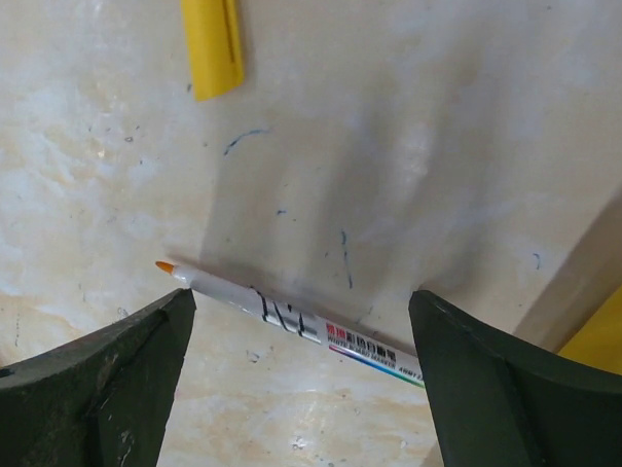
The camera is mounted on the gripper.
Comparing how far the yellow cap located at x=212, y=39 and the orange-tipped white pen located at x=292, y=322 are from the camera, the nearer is the yellow cap.
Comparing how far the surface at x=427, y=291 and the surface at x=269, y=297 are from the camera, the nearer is the surface at x=427, y=291.
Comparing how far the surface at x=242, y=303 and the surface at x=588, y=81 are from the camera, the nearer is the surface at x=588, y=81.
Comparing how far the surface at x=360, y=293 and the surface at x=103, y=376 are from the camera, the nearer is the surface at x=103, y=376.
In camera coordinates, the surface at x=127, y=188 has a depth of 144 mm.
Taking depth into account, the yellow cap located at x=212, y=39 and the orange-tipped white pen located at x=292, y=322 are 100 mm apart.
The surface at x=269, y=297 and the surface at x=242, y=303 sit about 11 mm from each other.
